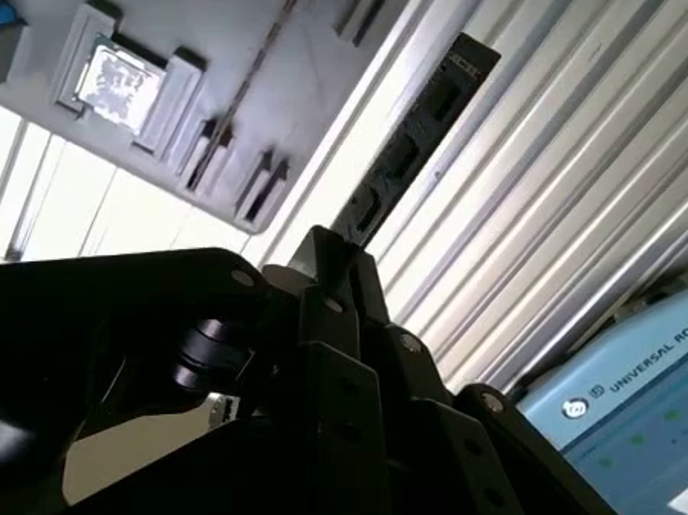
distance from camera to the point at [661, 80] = 34.1 centimeters
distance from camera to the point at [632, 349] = 37.8 centimeters
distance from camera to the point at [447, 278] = 39.1 centimeters
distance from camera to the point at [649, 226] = 38.2 centimeters
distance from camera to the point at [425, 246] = 37.9 centimeters
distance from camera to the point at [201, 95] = 32.0 centimeters
